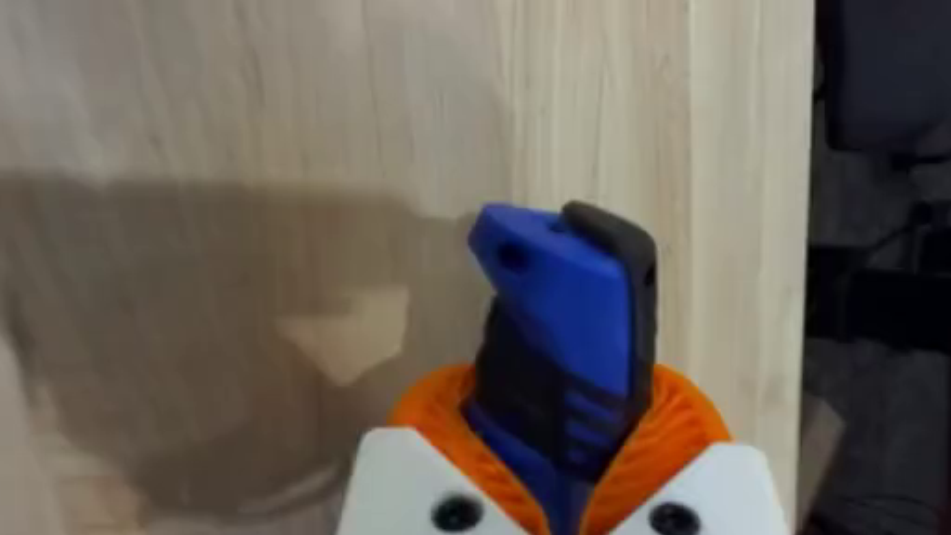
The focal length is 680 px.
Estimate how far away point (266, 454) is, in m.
0.220
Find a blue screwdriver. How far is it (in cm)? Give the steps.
Location: (545, 279)
Endpoints: (475, 387), (651, 392)
Size in the image = √((651 − 475)² + (392 − 387)²) = 176 px
Actual size ≈ 4.5 cm
Depth = focal length × actual size ÷ size in the image = 680 × 4.5 ÷ 176 = 17.4 cm
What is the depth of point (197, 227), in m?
0.190
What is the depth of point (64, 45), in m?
0.163
